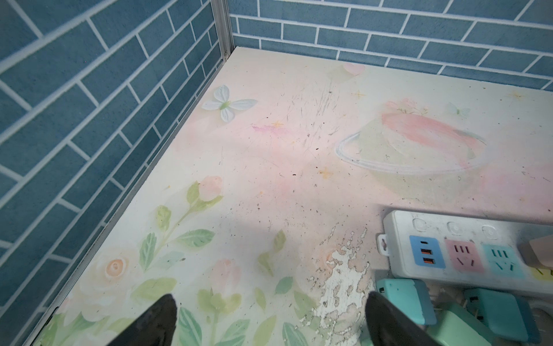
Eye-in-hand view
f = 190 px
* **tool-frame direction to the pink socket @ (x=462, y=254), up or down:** Down.
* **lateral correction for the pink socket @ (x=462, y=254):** Right.
